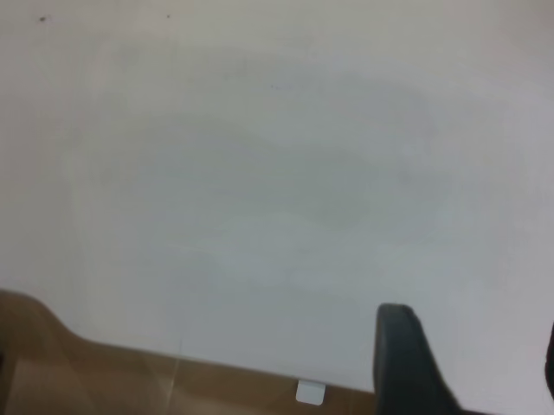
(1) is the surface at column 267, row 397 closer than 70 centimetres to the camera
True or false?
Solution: True
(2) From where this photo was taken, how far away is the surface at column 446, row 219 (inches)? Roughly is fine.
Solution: 18
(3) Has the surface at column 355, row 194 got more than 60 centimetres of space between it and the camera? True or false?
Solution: False
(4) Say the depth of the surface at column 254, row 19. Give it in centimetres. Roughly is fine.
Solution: 50
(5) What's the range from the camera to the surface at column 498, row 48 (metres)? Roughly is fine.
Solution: 0.51
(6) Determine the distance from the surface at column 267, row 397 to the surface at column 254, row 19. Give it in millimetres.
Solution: 339
